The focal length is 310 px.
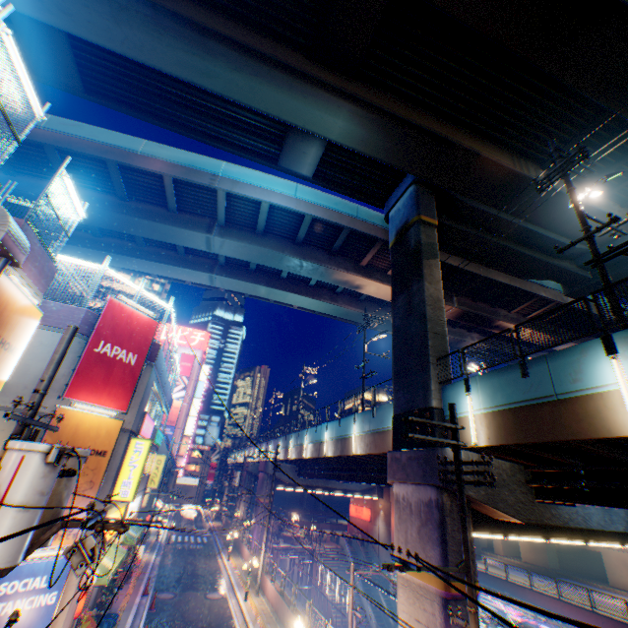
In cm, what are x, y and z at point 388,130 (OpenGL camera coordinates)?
(392, 969, -1660)

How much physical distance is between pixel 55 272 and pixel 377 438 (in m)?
16.5

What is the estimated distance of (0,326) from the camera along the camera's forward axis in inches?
307

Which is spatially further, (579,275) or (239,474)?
(239,474)

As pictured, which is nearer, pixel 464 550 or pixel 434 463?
pixel 464 550

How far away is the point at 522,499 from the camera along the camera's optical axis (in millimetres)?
12261

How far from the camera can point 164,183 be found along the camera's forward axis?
21590 mm

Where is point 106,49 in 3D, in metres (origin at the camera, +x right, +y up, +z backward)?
(-10.58, 13.51, -16.09)

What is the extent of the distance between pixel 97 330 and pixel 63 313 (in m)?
1.34

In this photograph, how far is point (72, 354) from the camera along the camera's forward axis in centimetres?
1207

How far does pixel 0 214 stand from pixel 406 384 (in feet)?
50.3

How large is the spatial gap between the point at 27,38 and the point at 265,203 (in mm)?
14022

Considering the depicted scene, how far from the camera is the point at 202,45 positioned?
14.1m

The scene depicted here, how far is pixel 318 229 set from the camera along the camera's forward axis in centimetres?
2456

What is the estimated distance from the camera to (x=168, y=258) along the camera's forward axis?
92.2ft

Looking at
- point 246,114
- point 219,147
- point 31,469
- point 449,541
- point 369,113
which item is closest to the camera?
point 31,469

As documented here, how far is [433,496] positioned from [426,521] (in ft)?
3.14

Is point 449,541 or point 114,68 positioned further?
point 114,68

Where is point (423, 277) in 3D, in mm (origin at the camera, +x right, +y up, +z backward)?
(5790, 1955, -16608)

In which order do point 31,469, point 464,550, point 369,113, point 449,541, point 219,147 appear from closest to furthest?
point 31,469, point 464,550, point 449,541, point 369,113, point 219,147

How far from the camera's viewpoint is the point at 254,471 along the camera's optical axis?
1996 inches

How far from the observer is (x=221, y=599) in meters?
21.5

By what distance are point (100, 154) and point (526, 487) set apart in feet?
95.9
